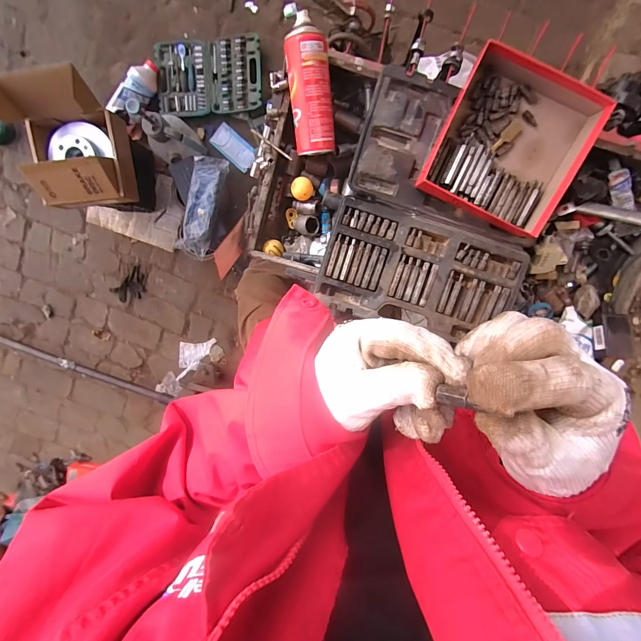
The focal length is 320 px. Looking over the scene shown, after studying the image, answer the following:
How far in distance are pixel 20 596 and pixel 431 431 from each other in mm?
262

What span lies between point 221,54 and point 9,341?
4.546 ft

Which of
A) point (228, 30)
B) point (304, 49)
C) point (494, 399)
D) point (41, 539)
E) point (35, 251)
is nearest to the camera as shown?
point (494, 399)

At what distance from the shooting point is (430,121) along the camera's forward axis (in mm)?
518

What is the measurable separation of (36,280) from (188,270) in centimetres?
63.2

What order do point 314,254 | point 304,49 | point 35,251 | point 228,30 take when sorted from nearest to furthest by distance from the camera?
point 304,49
point 314,254
point 228,30
point 35,251

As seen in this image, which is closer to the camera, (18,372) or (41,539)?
(41,539)

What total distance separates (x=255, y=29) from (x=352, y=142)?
968 millimetres

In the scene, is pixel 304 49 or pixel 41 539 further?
pixel 304 49

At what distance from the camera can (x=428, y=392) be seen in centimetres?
17.4

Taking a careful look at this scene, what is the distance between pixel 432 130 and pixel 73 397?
165.3 centimetres

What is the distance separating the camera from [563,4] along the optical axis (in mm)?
960

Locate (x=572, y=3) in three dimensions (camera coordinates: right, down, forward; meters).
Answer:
(0.745, -0.935, 0.953)

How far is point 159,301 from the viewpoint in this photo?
1.332 meters

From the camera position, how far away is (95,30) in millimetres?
1177

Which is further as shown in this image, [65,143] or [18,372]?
[18,372]

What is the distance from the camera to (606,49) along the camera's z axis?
39.97 inches

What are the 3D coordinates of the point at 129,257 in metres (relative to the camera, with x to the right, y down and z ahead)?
(-0.776, -0.256, 1.309)

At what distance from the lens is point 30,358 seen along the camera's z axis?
53.01 inches

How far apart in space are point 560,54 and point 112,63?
1541mm

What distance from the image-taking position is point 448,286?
1.821ft

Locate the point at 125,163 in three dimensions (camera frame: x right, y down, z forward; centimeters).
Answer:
(-61.2, -49.3, 101.5)

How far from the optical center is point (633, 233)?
1.895 feet
